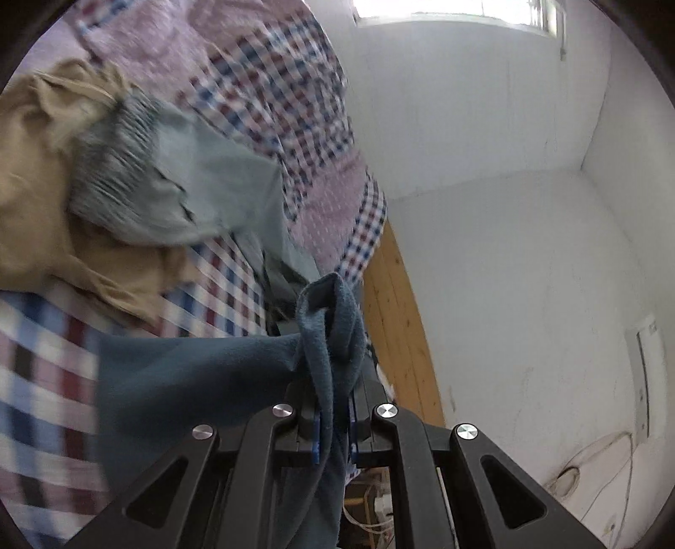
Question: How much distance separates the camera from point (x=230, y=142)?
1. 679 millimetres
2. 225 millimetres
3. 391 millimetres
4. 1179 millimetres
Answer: 3

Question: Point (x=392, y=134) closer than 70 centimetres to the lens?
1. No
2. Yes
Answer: 1

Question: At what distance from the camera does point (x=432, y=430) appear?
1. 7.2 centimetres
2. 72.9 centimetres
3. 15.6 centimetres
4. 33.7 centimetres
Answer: 1

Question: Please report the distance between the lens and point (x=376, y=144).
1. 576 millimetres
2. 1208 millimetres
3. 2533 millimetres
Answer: 2

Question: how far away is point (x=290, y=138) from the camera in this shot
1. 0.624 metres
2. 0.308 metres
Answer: 1

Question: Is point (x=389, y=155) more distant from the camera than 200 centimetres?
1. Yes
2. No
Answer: 2

